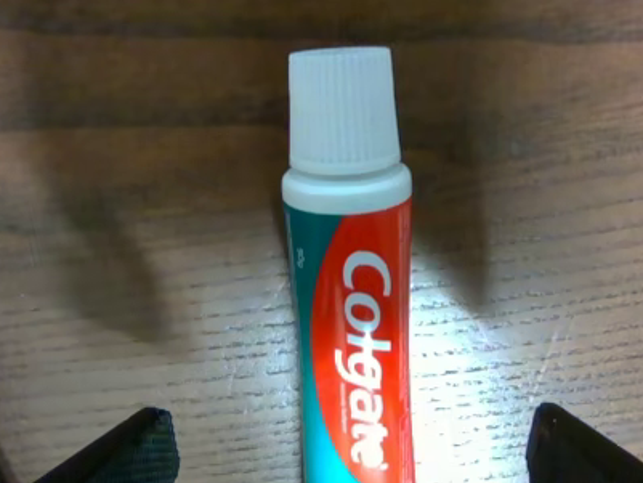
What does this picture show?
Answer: A small Colgate toothpaste tube with a white cap lies on a wooden surface, with two dark gripper tips at the lower edges of the view.
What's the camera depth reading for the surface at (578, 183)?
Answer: 10.2 centimeters
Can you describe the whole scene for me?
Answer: A red and teal Colgate tube with a ridged white cap lies on a wood-grain surface, its lower end cut off by the bottom of the picture. The dark tips of a gripper poke in at the lower left and lower right. Soft shadows fall across the wood, and light reflects off it to the right of the tube.
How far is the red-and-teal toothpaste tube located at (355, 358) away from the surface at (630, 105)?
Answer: 7.1 centimeters
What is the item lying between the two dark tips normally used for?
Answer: Cleaning teeth
